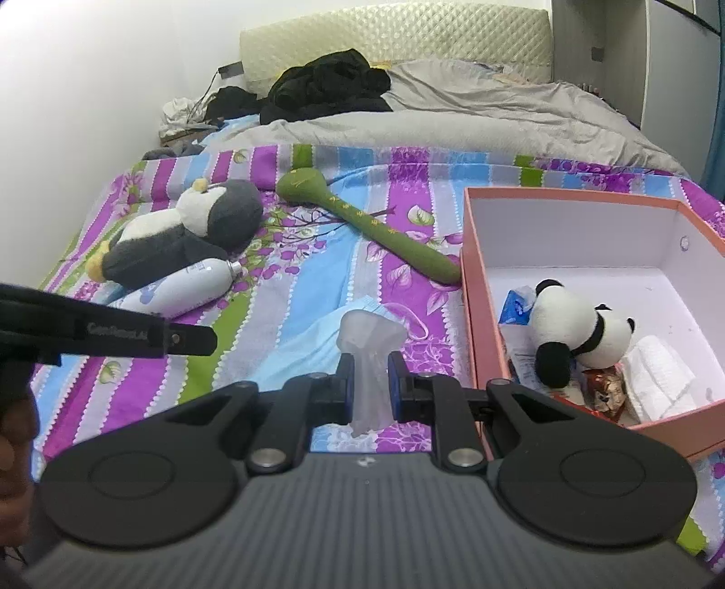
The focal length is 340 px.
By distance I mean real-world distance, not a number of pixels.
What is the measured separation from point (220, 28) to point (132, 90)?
2.446ft

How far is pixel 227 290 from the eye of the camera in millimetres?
472

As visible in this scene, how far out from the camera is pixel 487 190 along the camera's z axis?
14.59 inches

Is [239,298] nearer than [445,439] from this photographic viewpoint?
No

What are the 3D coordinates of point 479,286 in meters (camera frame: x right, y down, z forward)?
(0.092, 0.003, 0.269)

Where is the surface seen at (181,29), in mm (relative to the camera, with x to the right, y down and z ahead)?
(-1233, -1680, 1494)

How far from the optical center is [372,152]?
2.225 feet

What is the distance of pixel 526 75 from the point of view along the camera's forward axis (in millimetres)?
1536

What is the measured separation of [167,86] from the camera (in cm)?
152.9

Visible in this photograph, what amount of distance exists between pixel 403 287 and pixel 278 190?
1.241ft

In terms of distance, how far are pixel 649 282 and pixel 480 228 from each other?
279mm

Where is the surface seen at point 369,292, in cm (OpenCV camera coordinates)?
(0.2, 1.3, 43.2)

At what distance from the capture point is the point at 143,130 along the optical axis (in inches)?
56.24

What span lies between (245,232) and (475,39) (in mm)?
1775

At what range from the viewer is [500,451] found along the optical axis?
0.076 metres

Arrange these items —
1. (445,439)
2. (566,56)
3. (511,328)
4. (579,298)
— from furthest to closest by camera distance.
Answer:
(566,56) > (511,328) > (579,298) > (445,439)

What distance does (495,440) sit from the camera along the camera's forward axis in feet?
0.268

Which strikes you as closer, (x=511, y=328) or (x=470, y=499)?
(x=470, y=499)

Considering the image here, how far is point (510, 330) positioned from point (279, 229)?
0.422 meters

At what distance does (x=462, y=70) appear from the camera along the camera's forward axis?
978mm

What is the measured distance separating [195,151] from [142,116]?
2.953 feet

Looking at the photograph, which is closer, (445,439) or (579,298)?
(445,439)

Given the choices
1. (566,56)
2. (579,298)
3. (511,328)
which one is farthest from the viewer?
(566,56)
